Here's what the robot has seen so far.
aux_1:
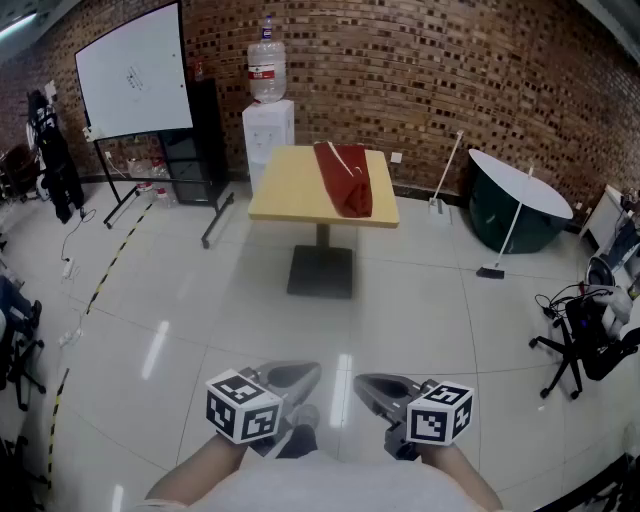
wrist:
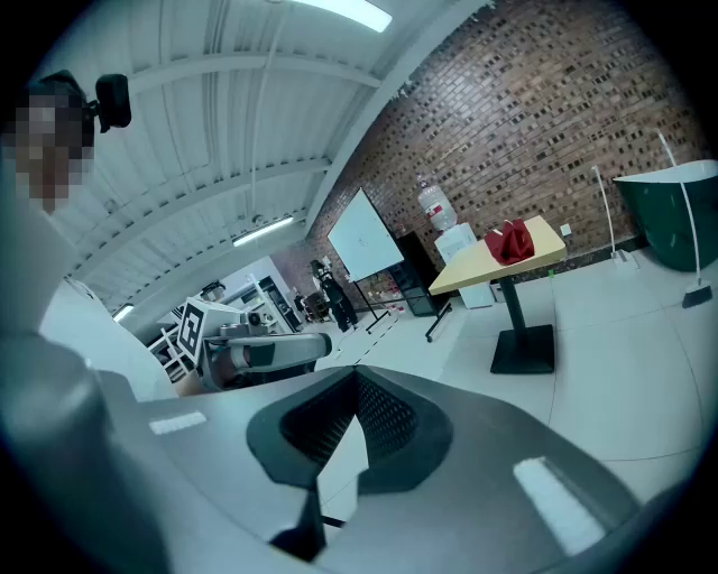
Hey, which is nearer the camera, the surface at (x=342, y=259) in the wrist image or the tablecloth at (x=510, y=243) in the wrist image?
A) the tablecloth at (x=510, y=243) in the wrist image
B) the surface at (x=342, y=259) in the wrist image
A)

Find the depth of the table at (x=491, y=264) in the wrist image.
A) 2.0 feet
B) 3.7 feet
A)

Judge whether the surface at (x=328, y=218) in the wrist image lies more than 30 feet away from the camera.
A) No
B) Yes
A)

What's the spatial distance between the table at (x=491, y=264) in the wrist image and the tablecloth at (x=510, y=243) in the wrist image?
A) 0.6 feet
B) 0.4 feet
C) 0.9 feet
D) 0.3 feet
B)

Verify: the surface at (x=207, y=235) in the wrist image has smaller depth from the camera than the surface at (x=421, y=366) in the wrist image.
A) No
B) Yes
A)

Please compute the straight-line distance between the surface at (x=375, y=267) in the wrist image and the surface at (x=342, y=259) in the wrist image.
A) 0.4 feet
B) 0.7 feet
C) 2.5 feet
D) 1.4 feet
C)

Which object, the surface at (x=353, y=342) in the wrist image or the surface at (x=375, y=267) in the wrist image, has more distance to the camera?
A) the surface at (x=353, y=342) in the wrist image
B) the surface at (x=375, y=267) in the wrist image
A)

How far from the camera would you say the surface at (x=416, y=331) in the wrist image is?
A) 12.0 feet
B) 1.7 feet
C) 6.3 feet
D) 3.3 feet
C)

